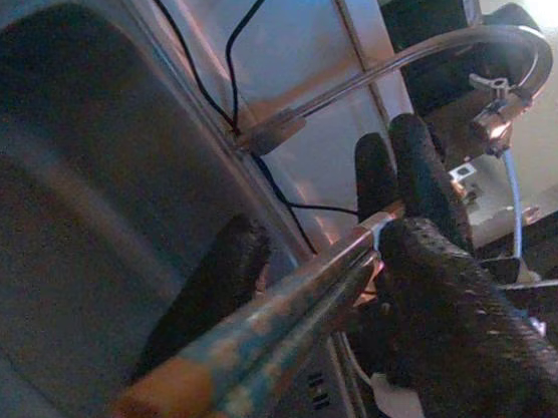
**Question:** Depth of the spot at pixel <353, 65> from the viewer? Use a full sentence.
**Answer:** Seen from the camera, the spot at pixel <353, 65> lies at a depth of 50.2 centimeters.

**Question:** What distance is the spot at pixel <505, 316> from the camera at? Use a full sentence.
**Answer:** Seen from the camera, the spot at pixel <505, 316> lies at a depth of 6.5 centimeters.

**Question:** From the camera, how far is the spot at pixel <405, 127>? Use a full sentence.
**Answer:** In camera coordinates, the spot at pixel <405, 127> has a depth of 16.8 centimeters.

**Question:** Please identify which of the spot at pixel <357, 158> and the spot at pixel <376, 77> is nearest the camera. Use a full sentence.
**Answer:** Looking at the spot at pixel <357, 158> and the spot at pixel <376, 77>, the camera sits closer to the spot at pixel <357, 158>.

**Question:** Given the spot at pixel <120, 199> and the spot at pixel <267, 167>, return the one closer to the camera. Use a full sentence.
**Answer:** Of the spot at pixel <267, 167> and the spot at pixel <120, 199>, the one nearer the lens is the spot at pixel <120, 199>.

